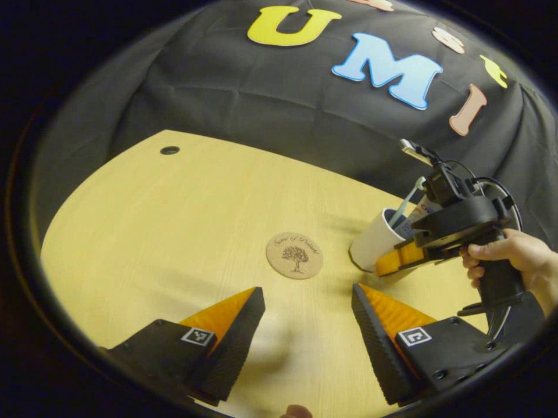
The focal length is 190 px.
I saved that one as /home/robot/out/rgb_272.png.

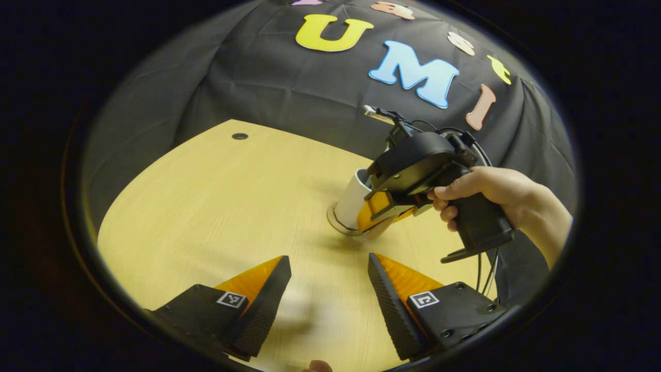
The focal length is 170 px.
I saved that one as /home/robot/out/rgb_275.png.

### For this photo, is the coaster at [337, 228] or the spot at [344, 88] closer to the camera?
Between the coaster at [337, 228] and the spot at [344, 88], the one closer to the camera is the coaster at [337, 228].

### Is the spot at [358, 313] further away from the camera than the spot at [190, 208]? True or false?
False

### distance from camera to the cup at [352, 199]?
By my estimate, the cup at [352, 199] is 11.2 inches from the camera.

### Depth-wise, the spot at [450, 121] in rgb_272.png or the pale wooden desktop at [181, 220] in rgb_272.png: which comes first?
Comparing the spot at [450, 121] in rgb_272.png with the pale wooden desktop at [181, 220] in rgb_272.png, the nearer to the camera is the pale wooden desktop at [181, 220] in rgb_272.png.

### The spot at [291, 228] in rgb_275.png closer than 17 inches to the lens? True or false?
True

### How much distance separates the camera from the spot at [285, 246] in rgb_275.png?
The camera depth at the spot at [285, 246] in rgb_275.png is 10.2 inches.

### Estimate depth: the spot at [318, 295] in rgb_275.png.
The distance from the camera to the spot at [318, 295] in rgb_275.png comes out to 8.3 inches.

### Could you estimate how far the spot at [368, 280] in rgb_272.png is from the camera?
From the lens, the spot at [368, 280] in rgb_272.png is about 11.3 inches away.

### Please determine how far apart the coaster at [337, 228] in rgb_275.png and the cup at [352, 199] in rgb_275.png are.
The direct distance between the coaster at [337, 228] in rgb_275.png and the cup at [352, 199] in rgb_275.png works out to 3.2 inches.

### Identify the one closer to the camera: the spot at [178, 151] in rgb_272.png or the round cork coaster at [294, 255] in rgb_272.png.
Looking at the spot at [178, 151] in rgb_272.png and the round cork coaster at [294, 255] in rgb_272.png, what sits nearer the lens is the round cork coaster at [294, 255] in rgb_272.png.

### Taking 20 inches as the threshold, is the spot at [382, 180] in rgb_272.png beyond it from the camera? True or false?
True

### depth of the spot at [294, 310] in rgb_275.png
The depth of the spot at [294, 310] in rgb_275.png is 7.0 inches.

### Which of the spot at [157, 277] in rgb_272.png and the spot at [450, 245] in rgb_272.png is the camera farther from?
Checking the spot at [157, 277] in rgb_272.png against the spot at [450, 245] in rgb_272.png, the farther from the camera turns out to be the spot at [157, 277] in rgb_272.png.

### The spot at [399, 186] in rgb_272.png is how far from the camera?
Looking through the camera, the spot at [399, 186] in rgb_272.png is about 25.9 inches away.

